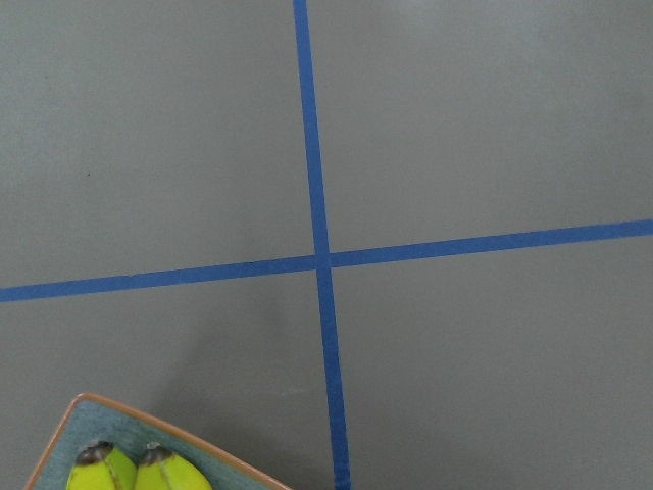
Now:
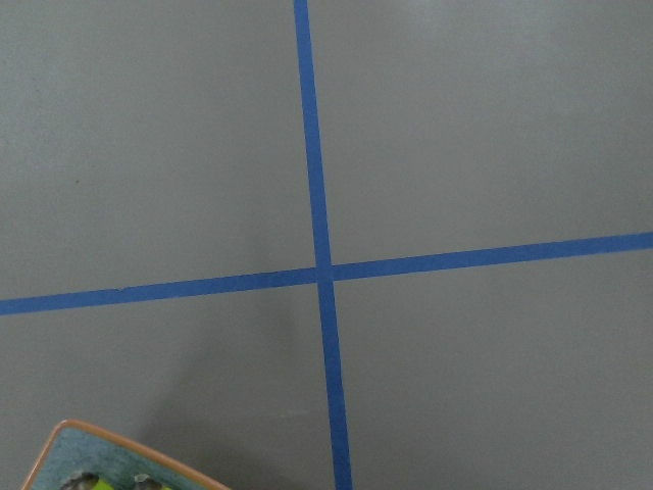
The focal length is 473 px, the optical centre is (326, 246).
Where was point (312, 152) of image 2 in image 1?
[311, 146]
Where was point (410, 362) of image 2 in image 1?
[403, 344]
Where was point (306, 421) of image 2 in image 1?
[305, 398]
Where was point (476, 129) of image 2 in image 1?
[467, 124]
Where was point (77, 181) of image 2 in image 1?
[88, 174]
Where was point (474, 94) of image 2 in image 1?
[465, 91]
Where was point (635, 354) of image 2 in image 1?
[614, 336]
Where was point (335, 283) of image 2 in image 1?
[333, 269]
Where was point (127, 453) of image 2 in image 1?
[139, 424]
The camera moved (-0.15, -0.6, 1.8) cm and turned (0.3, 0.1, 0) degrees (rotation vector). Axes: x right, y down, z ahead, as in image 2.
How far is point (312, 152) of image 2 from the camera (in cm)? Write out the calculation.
Same point in image 1: (311, 146)
Lens distortion: small
Without the rotation = (311, 146) rotated by (-0.3, -0.1, 0) degrees = (310, 149)
Shift in y = 149 - 152 = -3 px, too small to triangulate
Depth by eye ≈ 31.8 cm
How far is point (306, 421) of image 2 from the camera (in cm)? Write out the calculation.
Same point in image 1: (305, 398)
Lens distortion: small
Without the rotation = (305, 398) rotated by (-0.3, -0.1, 0) degrees = (304, 401)
Shift in y = 401 - 421 = -20 px
Pixels from centre = 401 - 246 = 155 px
Depth = (focal length · move down - pixels from centre · move ahead) / shift = (473 · (-0.6) - 155 · 1.8) / (-20) = (-283.8 - 279) / (-20) = -562.8 / (-20) = 28.1 cm
